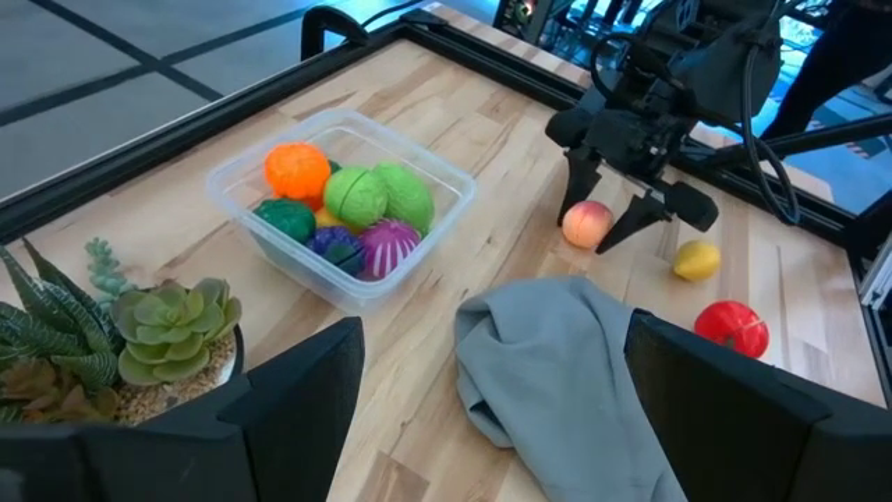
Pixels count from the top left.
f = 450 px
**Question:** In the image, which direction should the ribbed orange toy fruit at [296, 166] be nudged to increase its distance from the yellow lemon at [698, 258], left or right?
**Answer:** Left

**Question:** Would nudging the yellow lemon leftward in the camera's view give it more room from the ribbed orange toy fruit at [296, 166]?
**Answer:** No

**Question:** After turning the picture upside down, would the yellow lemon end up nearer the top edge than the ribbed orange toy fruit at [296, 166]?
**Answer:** Yes

